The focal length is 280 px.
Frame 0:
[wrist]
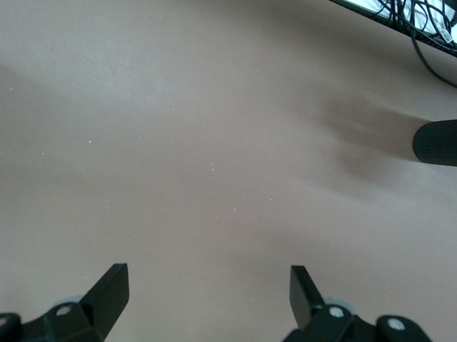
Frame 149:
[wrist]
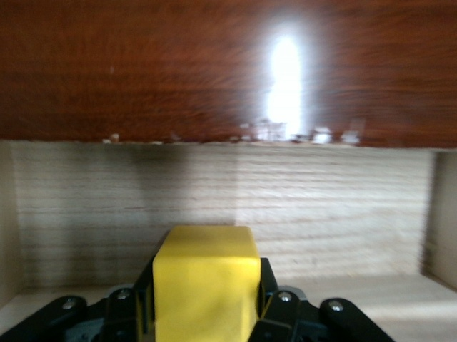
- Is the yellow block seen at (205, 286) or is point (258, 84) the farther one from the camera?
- The yellow block seen at (205, 286)
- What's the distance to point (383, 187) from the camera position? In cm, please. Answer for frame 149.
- ~21.0 centimeters
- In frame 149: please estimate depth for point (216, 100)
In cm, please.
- ~10.3 centimeters
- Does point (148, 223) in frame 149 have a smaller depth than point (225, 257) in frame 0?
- Yes
